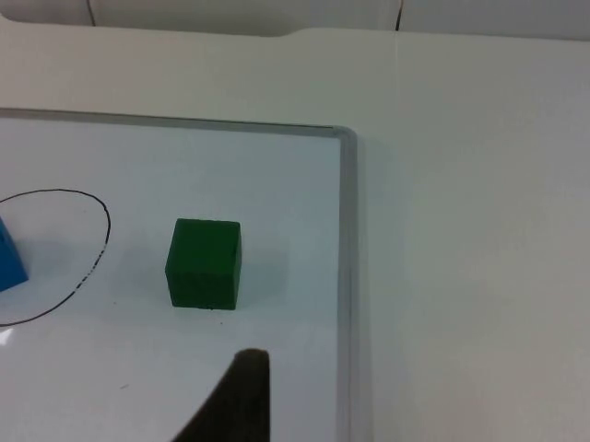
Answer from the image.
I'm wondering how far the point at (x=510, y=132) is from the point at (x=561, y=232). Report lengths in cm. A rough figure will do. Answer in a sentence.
A straight line from the point at (x=561, y=232) to the point at (x=510, y=132) would be 14 centimetres long.
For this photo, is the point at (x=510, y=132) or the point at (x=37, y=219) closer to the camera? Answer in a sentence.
Comparing how far the point at (x=510, y=132) and the point at (x=37, y=219) are from the camera, the nearer is the point at (x=37, y=219).
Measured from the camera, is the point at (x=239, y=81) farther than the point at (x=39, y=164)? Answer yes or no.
Yes
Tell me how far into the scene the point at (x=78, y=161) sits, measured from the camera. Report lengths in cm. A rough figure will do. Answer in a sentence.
Along the camera's viewing axis, the point at (x=78, y=161) is 54 centimetres out.
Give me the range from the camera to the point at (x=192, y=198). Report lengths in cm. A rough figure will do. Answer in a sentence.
From the lens, the point at (x=192, y=198) is about 51 centimetres away.
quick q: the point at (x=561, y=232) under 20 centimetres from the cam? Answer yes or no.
No
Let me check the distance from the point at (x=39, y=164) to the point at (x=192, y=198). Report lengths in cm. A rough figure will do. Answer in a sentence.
The point at (x=192, y=198) lies at a distance from the point at (x=39, y=164) of about 15 centimetres.
